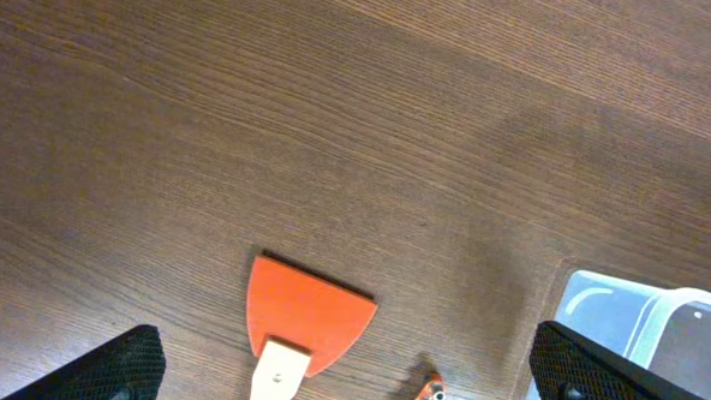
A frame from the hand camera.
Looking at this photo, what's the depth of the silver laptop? I can't answer that: there isn't a silver laptop in the photo.
From this vantage point, how far off is the orange scraper? Maybe 29.0 centimeters.
From the camera, how far is the spot at (462, 63)? Somewhere near 29.2 centimeters.
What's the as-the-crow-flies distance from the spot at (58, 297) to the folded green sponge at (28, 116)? I don't see a folded green sponge.
Give the depth of the spot at (239, 215) relative to the camera. I'd estimate 29.4 centimeters.
